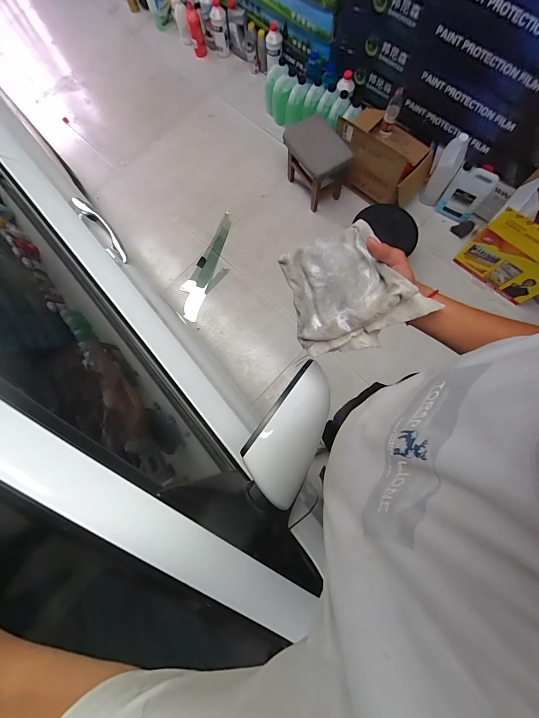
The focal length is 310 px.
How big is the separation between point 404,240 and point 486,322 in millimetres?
1283

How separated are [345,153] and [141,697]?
5.788ft

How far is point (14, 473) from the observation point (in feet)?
1.107

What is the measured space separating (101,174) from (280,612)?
2251 millimetres

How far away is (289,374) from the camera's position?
1.504 meters

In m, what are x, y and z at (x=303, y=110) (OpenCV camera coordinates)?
(0.189, -1.382, 1.717)

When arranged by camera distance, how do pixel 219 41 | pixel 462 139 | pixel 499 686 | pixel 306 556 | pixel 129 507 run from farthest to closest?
pixel 219 41, pixel 462 139, pixel 306 556, pixel 129 507, pixel 499 686

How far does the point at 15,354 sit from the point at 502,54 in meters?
2.042

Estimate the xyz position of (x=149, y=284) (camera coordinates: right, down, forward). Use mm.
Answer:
(-350, -217, 899)

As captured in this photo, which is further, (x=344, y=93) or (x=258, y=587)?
(x=344, y=93)

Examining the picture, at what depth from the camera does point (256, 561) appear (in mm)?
487

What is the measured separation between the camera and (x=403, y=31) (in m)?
1.291

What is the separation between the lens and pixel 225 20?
178.0cm

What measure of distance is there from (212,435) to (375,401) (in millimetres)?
354

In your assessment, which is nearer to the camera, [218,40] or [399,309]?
[399,309]

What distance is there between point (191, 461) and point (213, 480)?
1.087 feet

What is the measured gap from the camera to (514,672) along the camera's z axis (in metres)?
0.132

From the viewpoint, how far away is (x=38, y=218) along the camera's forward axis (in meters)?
0.696

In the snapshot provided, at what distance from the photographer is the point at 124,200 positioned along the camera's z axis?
1794 millimetres

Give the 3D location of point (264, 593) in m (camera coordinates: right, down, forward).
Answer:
(-0.008, 0.362, 0.476)

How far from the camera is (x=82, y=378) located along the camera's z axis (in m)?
1.184

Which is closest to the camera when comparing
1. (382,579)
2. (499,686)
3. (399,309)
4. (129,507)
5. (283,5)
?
(499,686)

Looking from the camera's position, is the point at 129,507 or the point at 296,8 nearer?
the point at 129,507
